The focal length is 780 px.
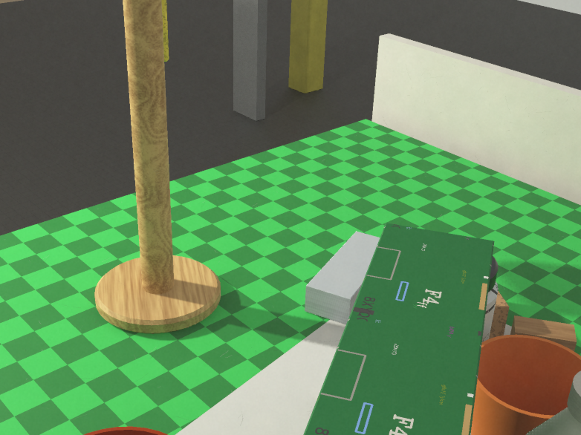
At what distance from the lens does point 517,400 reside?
21.72 inches

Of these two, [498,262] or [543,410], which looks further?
[498,262]

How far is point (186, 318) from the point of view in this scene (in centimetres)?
65.0

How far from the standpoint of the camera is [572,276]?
752mm

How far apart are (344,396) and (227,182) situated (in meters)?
0.615

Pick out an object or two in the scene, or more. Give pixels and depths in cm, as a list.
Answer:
- block (341,279): 68.1 cm

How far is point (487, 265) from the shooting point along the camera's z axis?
15.89 inches

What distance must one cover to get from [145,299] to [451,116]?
52.9 cm

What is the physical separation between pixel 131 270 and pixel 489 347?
1.097 ft

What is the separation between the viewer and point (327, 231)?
812 millimetres

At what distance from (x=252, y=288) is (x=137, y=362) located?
14.0 cm

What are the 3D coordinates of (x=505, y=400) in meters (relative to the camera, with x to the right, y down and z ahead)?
(0.153, 0.130, 0.552)

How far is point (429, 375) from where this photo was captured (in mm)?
325

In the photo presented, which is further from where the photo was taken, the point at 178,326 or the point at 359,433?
the point at 178,326

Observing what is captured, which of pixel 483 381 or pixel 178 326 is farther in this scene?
pixel 178 326

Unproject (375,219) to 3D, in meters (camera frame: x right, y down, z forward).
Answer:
(0.092, 0.002, 0.840)

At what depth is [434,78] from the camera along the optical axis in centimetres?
102.5

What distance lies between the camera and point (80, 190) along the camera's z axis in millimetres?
2581
